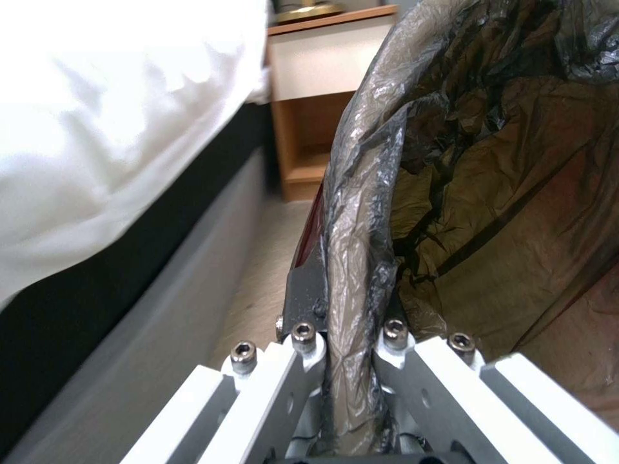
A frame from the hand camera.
Q1. Could you work out the distance between the spot at (149,60) and the spot at (35,388)? (in centimetres)
A1. about 33.1 cm

Q2. From the camera's point of view, which is nearer: the spot at (378,148) or the spot at (35,388)?
A2. the spot at (378,148)

Q3. Is it the case that the spot at (277,210) is closer to the camera than the spot at (251,274)? Write 1 for yes and 0 for no.
A3. 0

Q4. Can you estimate how far the spot at (251,274) is from the spot at (378,148)? (in centimetres)
A4. about 73.2 cm

Q5. Does the camera see the spot at (181,211) from a shorter distance than the spot at (149,60)? Write 1 for yes and 0 for no.
A5. 0

Q6. Please report the distance between the lens and the spot at (536,170). (in centimetres)
A6. about 18.9 cm

Q7. How far is the spot at (181,211) away from the spot at (536,170)? (in centimetres)
A7. about 55.1 cm

